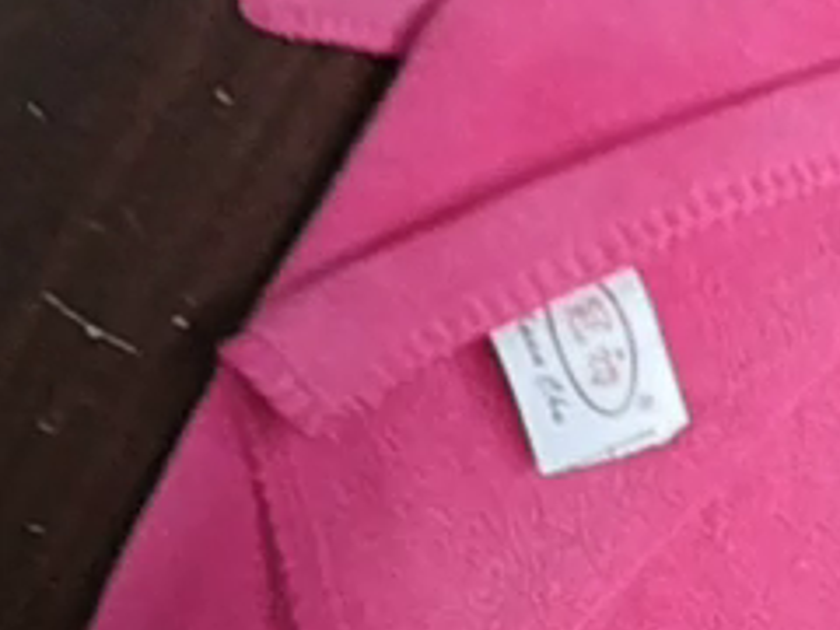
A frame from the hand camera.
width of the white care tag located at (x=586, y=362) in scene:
24mm
